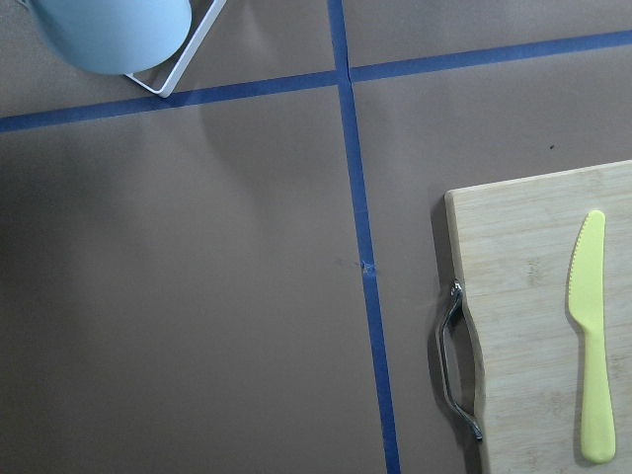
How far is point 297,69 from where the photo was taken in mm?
310

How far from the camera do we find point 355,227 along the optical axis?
1.043 ft

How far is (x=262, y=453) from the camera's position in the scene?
327mm

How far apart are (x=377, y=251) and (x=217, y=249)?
0.11 meters

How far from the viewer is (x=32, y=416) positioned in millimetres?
323

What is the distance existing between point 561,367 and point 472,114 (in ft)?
0.59

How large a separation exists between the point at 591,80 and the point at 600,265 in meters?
0.12

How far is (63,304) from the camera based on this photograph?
0.32 m

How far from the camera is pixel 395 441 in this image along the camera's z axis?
328 millimetres

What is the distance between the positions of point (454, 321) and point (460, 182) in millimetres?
97

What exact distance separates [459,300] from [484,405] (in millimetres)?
73

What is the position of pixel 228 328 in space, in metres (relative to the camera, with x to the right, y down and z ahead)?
(-0.061, 0.062, 0.322)

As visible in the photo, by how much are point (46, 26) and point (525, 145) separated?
285mm

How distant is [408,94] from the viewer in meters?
0.31

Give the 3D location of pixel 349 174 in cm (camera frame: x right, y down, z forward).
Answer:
(2.2, -4.5, 31.6)

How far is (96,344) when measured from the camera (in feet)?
1.05

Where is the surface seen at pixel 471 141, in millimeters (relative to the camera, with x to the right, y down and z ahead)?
(106, -67, 313)

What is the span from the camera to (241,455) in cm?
32.7
